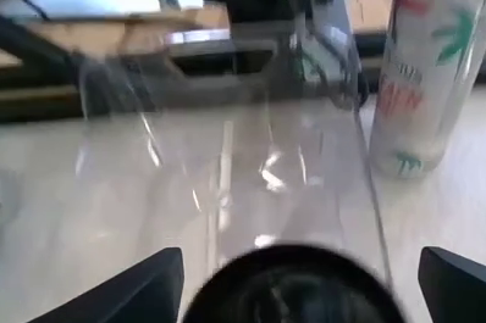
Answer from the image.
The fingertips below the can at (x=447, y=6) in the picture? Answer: yes
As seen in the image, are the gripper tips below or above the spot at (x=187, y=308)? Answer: above
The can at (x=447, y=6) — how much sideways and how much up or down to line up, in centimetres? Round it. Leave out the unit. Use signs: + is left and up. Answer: -8, +8
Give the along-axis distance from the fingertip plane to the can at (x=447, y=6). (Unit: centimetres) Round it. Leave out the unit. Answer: 12
